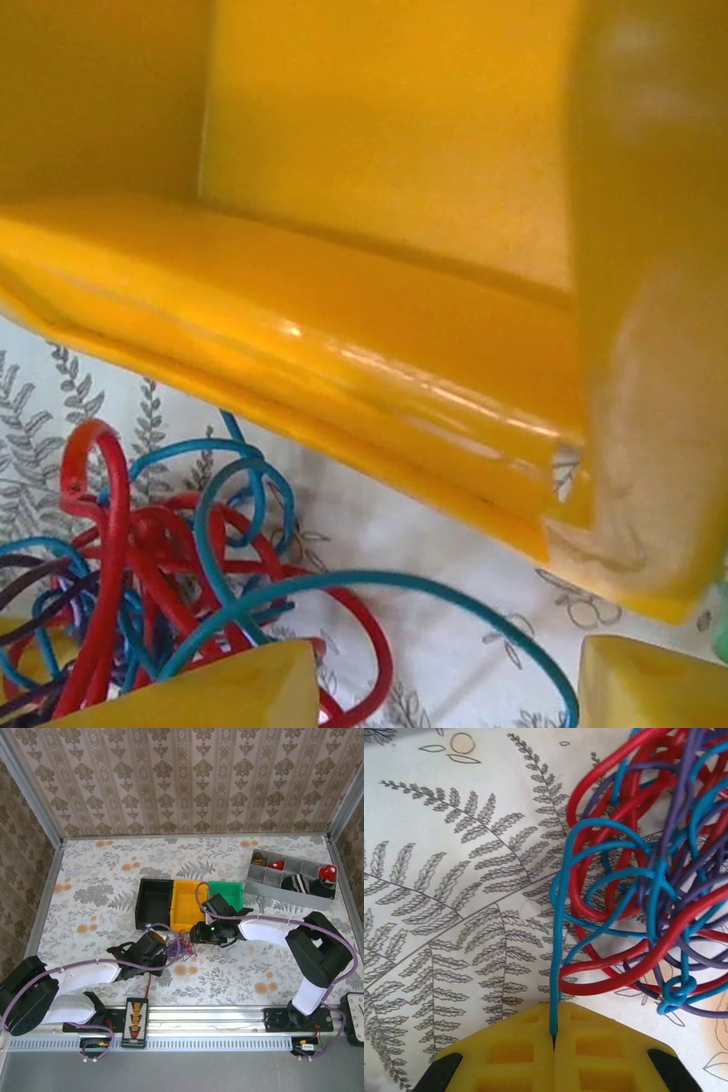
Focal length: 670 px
[INFO] the yellow bin at (402, 257) offset from the jaw tips along pointing direction: 4.0 centimetres
[INFO] lateral move to align with the yellow bin at (402, 257): Left 0.7 centimetres
